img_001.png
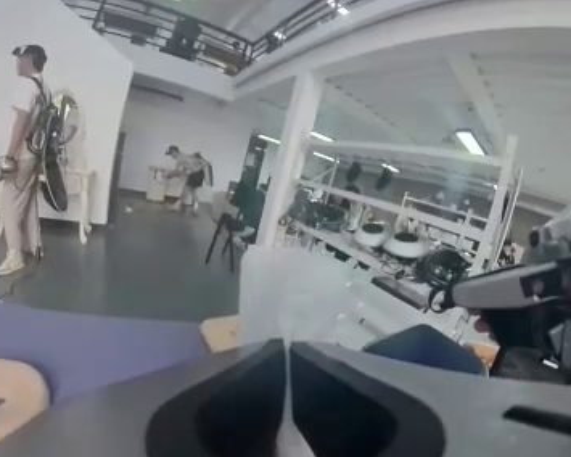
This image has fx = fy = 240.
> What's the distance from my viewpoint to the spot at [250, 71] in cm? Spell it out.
Three hundred forty-seven centimetres
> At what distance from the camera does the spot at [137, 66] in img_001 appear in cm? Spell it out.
Three hundred seventeen centimetres
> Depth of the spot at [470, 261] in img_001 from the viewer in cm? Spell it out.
One hundred thirty-five centimetres
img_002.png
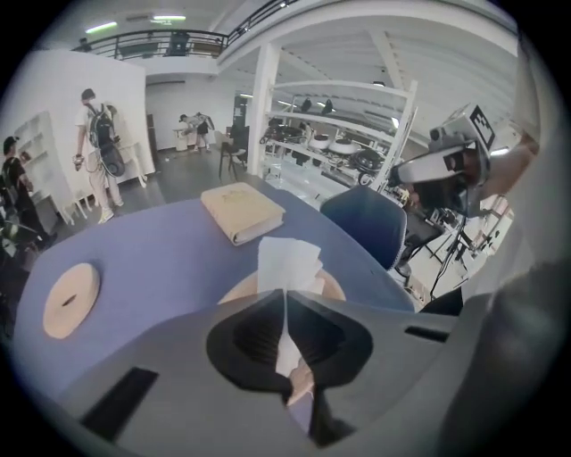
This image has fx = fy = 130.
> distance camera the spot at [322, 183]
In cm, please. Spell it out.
One hundred ninety-three centimetres
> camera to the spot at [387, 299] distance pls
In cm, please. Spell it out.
Twenty-four centimetres
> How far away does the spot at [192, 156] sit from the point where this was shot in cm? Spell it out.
Three hundred five centimetres
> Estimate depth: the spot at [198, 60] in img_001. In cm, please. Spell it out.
Three hundred ninety-six centimetres
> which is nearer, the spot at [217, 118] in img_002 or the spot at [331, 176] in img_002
The spot at [331, 176] in img_002
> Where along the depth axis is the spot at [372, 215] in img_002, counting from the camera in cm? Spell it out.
Fifty-five centimetres
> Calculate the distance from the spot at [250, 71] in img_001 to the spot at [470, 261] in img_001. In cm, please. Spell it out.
Three hundred eighty-nine centimetres
